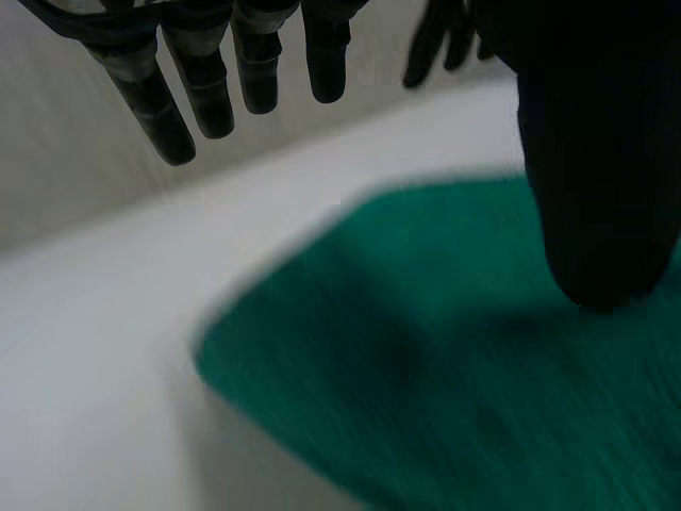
The spot at pixel (133,361) lies at roughly 27.1 centimetres from the camera.
The depth of the spot at pixel (287,203) is 48.0 centimetres.
The spot at pixel (281,213) has a depth from the camera of 45.9 centimetres.
In this image, the depth of the spot at pixel (280,176) is roughly 59.2 centimetres.
The distance from the camera to the spot at pixel (10,319) is 35.9 centimetres.
